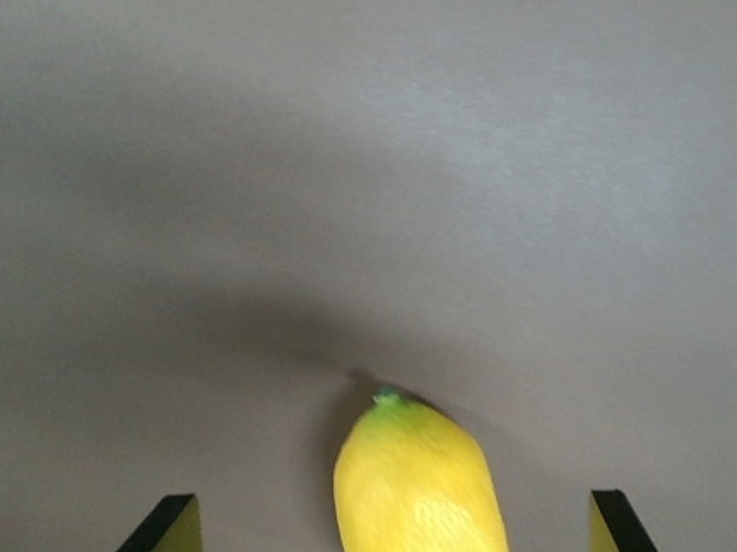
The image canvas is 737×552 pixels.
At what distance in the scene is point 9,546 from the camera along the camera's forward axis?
278 mm

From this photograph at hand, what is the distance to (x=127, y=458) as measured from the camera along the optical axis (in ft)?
0.886

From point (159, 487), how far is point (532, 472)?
0.149 m

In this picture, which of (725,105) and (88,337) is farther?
(88,337)

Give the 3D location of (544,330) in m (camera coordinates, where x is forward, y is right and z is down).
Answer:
(0.256, 0.070, 0.022)

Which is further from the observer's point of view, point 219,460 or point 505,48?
point 219,460

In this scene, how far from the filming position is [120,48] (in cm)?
24.1

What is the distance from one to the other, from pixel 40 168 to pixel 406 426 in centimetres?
16.1

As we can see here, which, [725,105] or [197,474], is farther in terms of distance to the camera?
[197,474]

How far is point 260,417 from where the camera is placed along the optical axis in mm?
266

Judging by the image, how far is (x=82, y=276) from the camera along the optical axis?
0.257m

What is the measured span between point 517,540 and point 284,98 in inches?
7.89

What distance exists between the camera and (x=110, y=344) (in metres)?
0.261

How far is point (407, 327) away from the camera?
25.7 centimetres

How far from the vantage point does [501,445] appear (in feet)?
0.871

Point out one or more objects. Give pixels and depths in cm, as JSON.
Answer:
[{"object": "yellow lemon", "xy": [421, 518], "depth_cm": 21.7}]

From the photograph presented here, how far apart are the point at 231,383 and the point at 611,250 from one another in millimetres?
156

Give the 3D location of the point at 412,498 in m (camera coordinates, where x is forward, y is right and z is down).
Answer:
(0.219, 0.015, 0.073)
